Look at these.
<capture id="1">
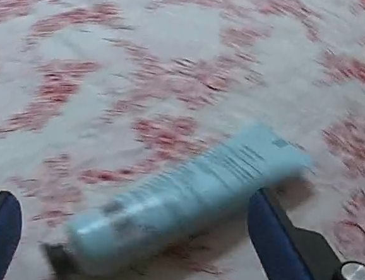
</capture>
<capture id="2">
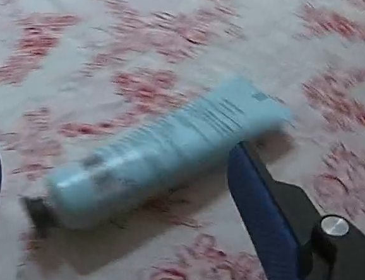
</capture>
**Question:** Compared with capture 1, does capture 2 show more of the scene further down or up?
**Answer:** down

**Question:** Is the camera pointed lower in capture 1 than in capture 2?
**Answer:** no

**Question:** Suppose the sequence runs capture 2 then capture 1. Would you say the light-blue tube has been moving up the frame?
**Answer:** no

